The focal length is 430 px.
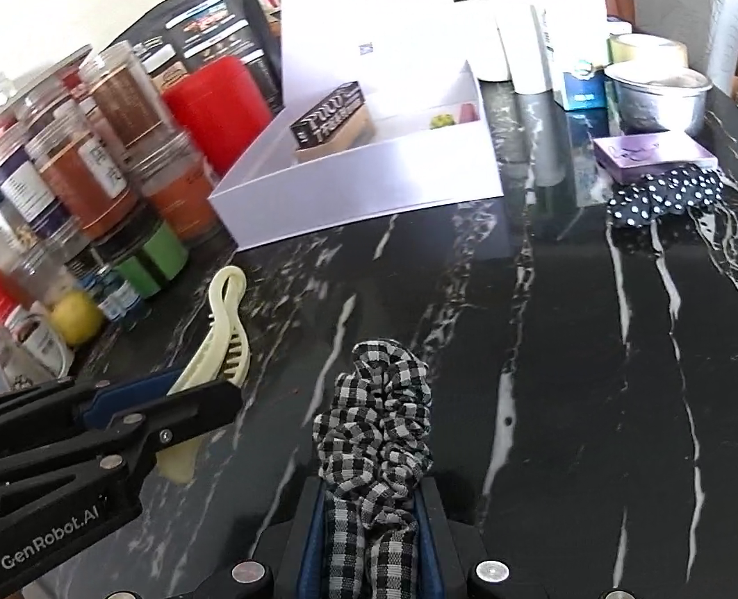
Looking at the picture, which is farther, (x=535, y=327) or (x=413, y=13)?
(x=413, y=13)

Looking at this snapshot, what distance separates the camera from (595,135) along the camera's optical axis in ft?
1.058

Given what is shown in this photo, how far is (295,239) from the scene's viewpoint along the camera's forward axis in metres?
0.344

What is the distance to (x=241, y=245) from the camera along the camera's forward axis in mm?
363

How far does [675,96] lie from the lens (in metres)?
0.246

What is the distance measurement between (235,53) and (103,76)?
7.95 inches

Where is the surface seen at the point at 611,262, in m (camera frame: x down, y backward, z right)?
(-0.026, -0.214, 0.136)

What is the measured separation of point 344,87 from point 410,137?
18.3 cm

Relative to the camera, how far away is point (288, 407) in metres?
0.218

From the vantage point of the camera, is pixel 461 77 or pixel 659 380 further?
pixel 461 77

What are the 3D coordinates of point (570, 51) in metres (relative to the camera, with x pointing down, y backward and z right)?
(-0.248, -0.329, 0.187)

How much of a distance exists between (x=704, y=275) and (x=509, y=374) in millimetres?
132

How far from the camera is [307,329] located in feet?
0.846

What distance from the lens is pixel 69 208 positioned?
316 mm

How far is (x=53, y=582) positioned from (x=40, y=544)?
0.210 meters

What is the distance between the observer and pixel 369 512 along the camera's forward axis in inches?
3.85

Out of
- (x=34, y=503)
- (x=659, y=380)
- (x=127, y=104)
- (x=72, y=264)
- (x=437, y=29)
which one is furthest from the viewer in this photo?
(x=437, y=29)

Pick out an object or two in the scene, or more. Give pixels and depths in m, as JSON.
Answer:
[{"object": "gingham scrunchie", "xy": [375, 430], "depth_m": 0.119}]
